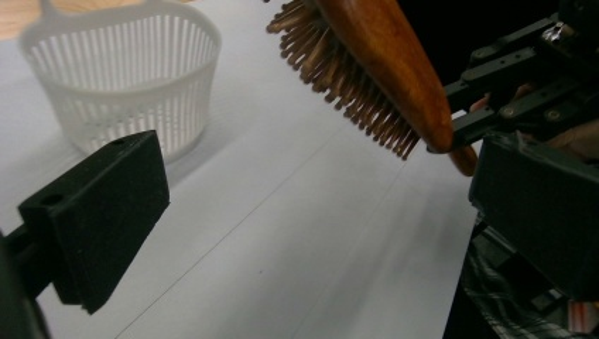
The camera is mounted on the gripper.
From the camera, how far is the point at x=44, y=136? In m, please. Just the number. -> 0.259
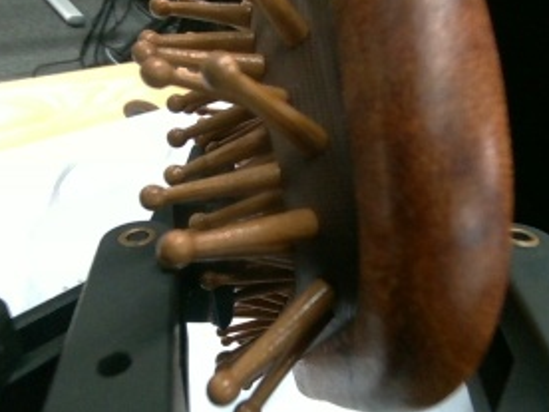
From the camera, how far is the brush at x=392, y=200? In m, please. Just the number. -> 0.056
